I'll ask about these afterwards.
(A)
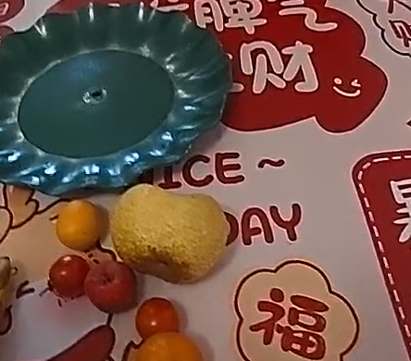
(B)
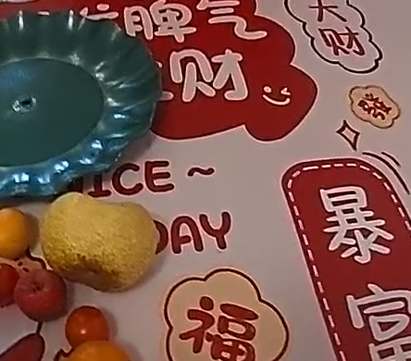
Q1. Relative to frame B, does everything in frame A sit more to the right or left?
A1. Right

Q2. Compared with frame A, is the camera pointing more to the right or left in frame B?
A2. Right

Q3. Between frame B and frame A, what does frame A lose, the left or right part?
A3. Right

